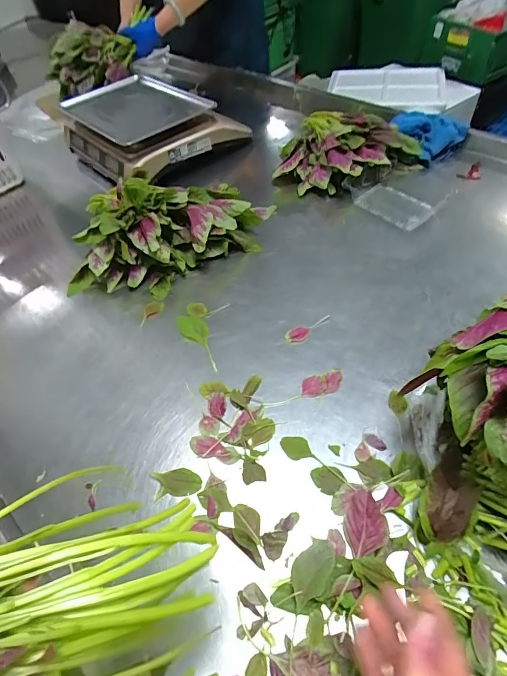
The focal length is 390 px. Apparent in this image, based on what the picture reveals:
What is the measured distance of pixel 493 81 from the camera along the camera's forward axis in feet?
6.961

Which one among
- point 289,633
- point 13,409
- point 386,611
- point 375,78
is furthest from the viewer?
point 375,78

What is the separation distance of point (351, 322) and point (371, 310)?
4.3cm

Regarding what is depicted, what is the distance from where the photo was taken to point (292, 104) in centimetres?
111.3

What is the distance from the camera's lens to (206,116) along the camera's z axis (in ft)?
2.786

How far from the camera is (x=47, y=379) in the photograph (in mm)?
581

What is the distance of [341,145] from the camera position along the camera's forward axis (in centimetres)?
79.5

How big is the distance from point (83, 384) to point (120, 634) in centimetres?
37.5

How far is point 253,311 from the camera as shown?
63.3 centimetres

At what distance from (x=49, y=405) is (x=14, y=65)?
1742mm

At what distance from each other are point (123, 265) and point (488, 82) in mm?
2433

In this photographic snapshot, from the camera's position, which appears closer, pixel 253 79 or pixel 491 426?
pixel 491 426

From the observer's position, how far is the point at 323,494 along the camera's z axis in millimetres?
445

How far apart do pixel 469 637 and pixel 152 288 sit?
601mm

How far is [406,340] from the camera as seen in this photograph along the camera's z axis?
0.572 m

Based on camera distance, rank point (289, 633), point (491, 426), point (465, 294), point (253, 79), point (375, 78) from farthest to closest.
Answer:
point (375, 78) > point (253, 79) > point (465, 294) > point (289, 633) > point (491, 426)

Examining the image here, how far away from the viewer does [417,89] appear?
6.171ft

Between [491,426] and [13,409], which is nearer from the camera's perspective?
[491,426]

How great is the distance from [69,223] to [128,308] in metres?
0.452

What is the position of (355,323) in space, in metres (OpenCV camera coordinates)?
(0.158, -0.023, 0.602)

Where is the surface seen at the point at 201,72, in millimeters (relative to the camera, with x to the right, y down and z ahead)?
(-158, -808, 1190)

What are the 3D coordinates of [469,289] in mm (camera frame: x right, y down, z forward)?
(352, -79, 635)

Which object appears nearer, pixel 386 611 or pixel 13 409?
pixel 386 611
